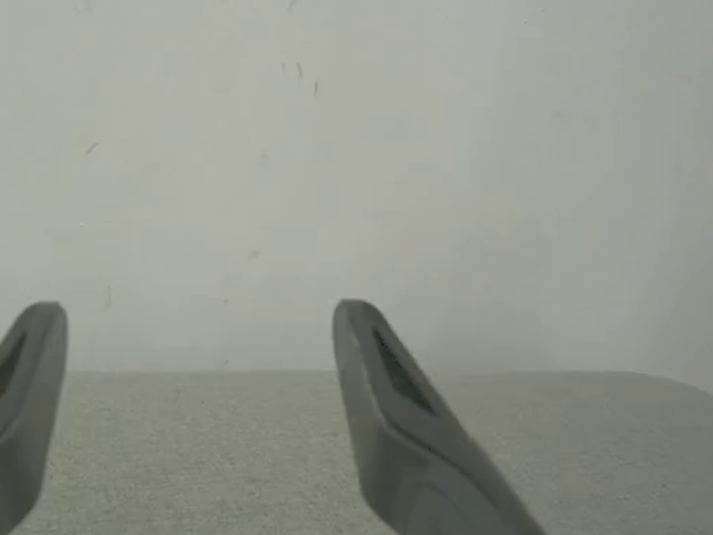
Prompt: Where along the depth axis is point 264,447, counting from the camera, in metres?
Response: 0.382 m

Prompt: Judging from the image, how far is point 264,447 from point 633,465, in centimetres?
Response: 24.7 cm

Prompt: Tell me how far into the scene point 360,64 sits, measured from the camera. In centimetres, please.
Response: 56.1 cm

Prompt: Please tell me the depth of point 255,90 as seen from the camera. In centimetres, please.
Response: 52.8 cm

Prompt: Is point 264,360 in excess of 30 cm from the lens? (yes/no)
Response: Yes

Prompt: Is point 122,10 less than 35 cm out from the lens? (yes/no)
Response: No

